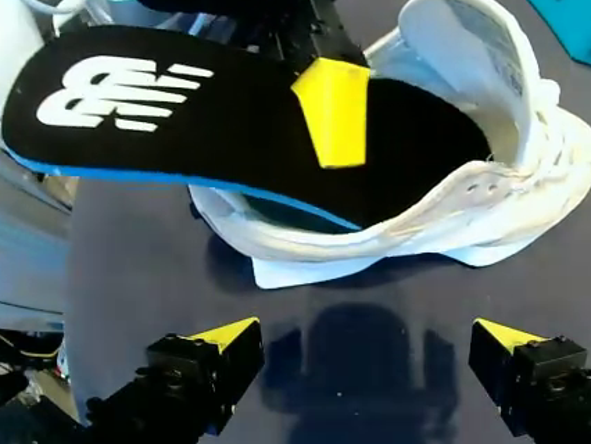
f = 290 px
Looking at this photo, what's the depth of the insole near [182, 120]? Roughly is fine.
roughly 8 cm
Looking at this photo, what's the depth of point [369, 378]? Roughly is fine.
roughly 17 cm
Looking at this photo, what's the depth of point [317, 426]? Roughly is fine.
roughly 17 cm
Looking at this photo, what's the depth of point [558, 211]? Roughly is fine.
roughly 12 cm
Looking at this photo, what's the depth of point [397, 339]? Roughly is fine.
roughly 18 cm
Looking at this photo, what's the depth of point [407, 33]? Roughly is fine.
roughly 10 cm
